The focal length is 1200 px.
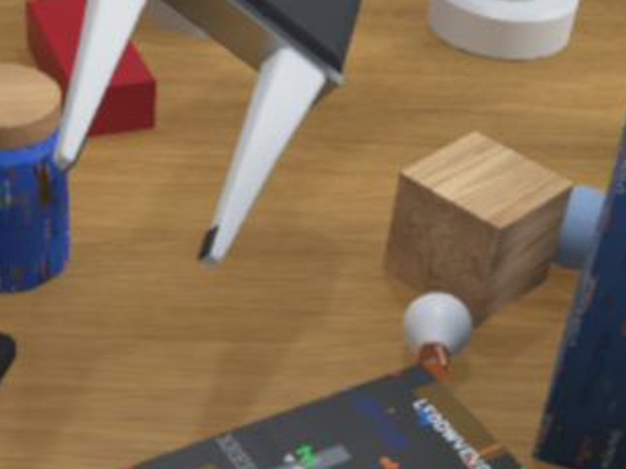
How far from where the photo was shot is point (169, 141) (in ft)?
2.28

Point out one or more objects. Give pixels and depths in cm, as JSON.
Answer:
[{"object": "bulb", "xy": [437, 331], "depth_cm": 54.2}]

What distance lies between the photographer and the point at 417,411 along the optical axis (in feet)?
1.46

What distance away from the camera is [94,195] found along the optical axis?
643mm

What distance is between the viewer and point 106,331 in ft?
1.82
